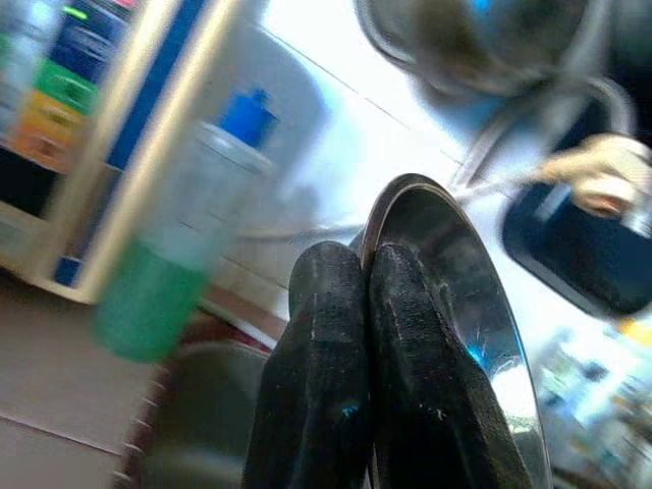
**Now determine: the point at (285, 368) or the point at (593, 199), which is farther from the camera? Answer in a sentence.**
When the point at (285, 368) and the point at (593, 199) are compared by camera distance, the farther is the point at (593, 199).

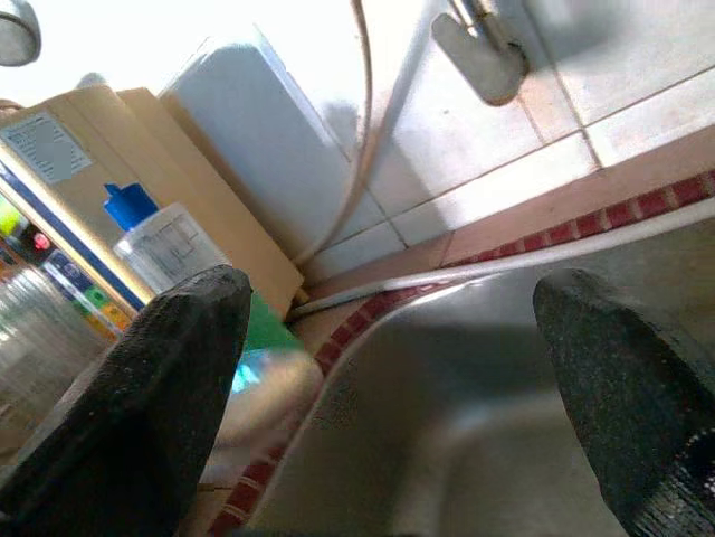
**Now determine: the point at (191, 200) or the point at (302, 239), which is farther from the camera? Answer in a sentence.**
When the point at (191, 200) and the point at (302, 239) are compared by camera distance, the farther is the point at (302, 239).

